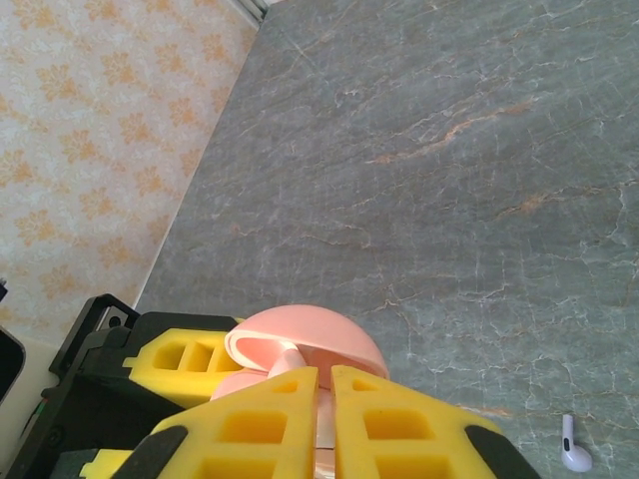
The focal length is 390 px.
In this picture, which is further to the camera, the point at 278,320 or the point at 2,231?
the point at 2,231

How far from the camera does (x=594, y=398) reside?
258mm

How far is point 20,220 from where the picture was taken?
0.58 m

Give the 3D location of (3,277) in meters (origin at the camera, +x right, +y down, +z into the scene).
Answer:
(-0.479, 0.062, 0.578)

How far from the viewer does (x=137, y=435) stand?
0.15m

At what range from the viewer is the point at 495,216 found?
340mm

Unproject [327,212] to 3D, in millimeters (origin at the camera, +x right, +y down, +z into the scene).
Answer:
(5, -28, 461)

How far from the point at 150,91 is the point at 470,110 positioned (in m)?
0.55

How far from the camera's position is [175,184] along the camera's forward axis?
0.74 metres

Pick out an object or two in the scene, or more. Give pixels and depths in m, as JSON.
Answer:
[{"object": "pale loose earbud", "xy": [571, 445], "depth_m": 0.247}]

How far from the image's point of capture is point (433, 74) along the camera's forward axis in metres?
0.44

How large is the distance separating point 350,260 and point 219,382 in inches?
12.04

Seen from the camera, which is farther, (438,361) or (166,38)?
(166,38)

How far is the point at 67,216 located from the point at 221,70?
390 millimetres

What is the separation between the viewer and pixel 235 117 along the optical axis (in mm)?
667

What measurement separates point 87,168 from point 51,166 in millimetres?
50

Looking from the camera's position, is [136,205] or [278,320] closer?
[278,320]

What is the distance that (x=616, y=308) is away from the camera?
267 mm
